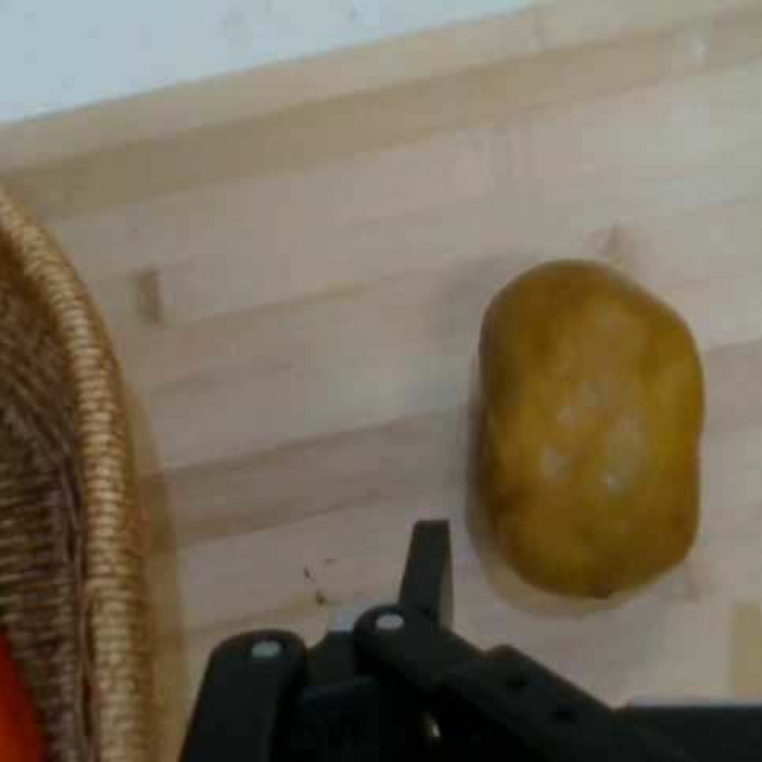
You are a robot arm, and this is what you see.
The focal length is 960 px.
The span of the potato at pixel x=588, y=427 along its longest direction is 90 millimeters.
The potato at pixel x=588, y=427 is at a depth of 234 millimeters.
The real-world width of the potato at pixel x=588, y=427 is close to 58 millimeters.
